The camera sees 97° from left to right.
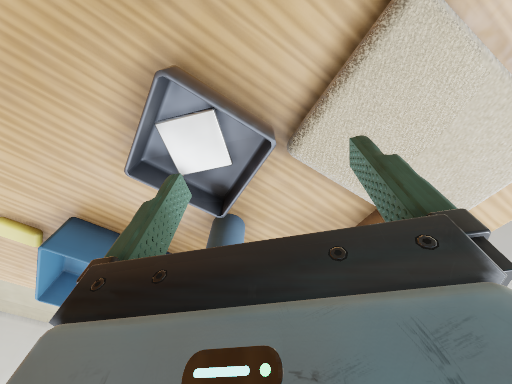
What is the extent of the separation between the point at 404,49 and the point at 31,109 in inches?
19.05

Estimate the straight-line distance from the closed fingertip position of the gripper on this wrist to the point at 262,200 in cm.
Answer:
25.4

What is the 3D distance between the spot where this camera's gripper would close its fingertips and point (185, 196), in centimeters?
5.6

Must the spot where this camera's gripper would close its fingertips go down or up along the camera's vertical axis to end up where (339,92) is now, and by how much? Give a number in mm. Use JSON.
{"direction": "up", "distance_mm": 102}

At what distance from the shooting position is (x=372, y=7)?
0.247 m

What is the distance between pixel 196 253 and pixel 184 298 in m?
0.015

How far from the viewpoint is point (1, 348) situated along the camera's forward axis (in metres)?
2.005

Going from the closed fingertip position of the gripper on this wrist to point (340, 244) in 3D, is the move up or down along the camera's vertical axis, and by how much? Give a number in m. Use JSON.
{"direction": "down", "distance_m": 0.029}

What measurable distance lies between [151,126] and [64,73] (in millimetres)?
121

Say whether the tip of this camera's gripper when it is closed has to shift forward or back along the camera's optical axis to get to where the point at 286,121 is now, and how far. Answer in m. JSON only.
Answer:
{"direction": "forward", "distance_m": 0.170}

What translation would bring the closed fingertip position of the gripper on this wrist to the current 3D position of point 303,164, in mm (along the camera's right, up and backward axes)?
(71, 29, -209)

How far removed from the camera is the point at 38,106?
31.8cm

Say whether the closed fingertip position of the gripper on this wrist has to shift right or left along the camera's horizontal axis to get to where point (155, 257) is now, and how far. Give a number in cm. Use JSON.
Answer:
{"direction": "left", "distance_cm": 3.7}

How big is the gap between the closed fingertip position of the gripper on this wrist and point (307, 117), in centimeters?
17.8

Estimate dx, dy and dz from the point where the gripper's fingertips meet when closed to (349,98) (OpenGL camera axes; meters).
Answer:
(0.106, 0.096, -0.117)

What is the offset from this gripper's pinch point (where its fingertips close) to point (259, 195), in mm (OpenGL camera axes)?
(1, -22, -246)

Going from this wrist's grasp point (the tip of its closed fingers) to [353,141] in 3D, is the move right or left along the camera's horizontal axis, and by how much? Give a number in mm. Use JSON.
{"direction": "right", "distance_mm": 52}

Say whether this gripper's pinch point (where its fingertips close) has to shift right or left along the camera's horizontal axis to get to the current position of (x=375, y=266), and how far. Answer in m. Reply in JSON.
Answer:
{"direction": "right", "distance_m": 0.023}

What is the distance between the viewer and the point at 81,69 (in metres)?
0.289

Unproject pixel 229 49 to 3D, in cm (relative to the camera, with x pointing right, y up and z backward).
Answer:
(-3.2, 17.2, -27.3)
